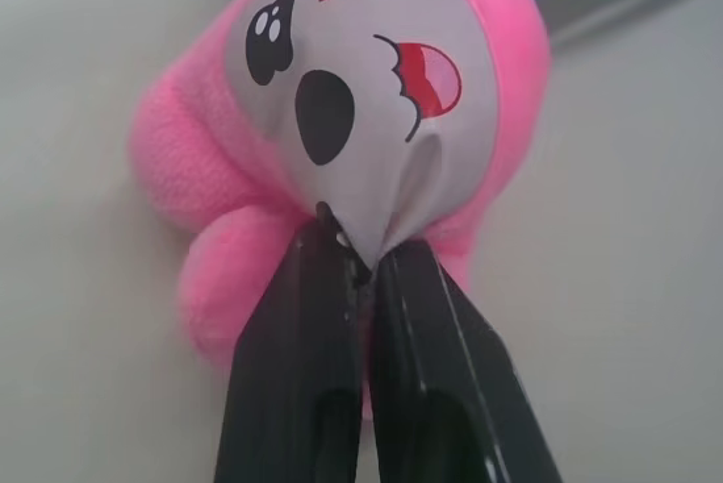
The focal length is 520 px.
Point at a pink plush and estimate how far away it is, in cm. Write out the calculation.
Location: (226, 163)
Opposite edges: (143, 187), (548, 57)
Size in pixels = √((548 - 143)² + (187 - 57)²) = 425 px
True size ≈ 8.4 cm
Distance from the camera = focal length × true size / size in pixels = 520 × 8.4 / 425 = 10.3 cm
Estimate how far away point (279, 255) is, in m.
0.094
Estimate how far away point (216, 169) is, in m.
0.106
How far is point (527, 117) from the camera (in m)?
0.084
